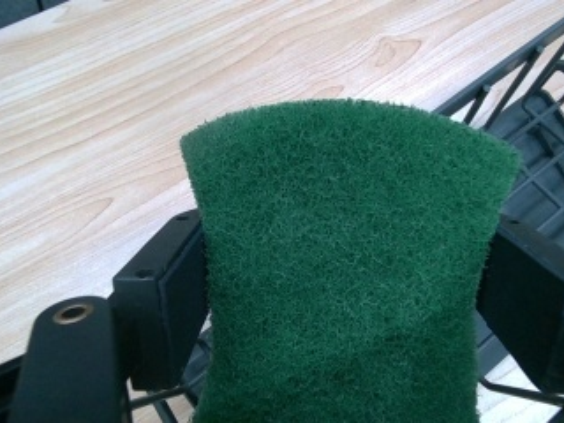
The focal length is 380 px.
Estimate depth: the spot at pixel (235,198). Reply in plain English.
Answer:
Estimated at 78 millimetres.
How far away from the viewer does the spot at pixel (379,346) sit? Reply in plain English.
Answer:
Looks like 76 millimetres.
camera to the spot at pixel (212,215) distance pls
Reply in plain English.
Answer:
It's 80 millimetres away.
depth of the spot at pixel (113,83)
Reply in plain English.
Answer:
270 millimetres from the camera.
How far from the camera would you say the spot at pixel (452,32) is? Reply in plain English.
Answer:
It's roughly 260 millimetres from the lens.
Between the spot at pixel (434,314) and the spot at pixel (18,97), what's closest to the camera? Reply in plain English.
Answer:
The spot at pixel (434,314) is closest.
